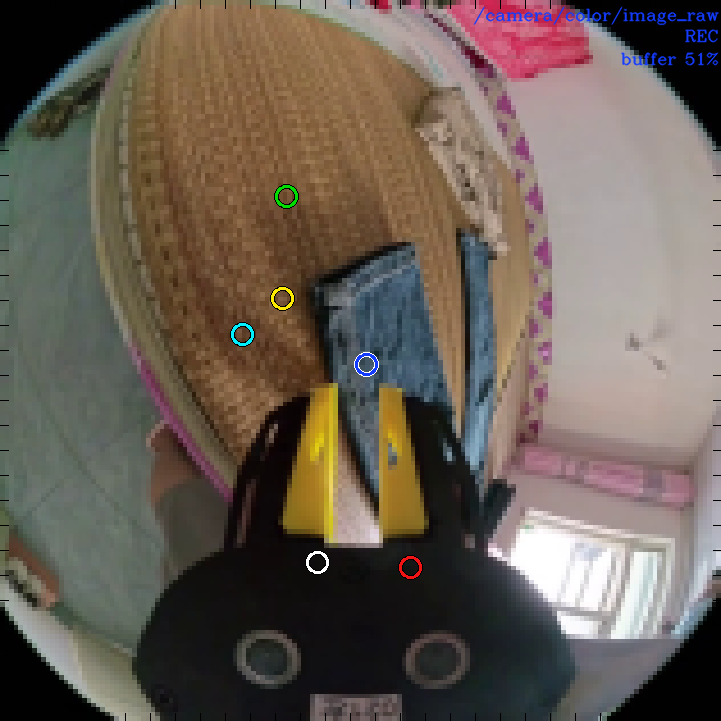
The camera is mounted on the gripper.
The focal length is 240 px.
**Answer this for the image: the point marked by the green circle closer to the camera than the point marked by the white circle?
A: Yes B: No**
B

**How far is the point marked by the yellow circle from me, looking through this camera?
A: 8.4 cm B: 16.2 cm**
B

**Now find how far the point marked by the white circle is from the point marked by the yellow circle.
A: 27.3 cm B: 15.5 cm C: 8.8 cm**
B

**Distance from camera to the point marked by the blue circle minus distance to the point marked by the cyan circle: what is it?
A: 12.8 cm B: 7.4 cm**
B

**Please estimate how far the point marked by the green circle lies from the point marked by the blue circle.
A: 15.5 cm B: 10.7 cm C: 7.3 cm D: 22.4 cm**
A

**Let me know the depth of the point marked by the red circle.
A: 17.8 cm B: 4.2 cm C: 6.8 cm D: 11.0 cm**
B

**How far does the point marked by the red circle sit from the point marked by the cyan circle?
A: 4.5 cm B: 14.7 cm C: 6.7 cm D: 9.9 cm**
B

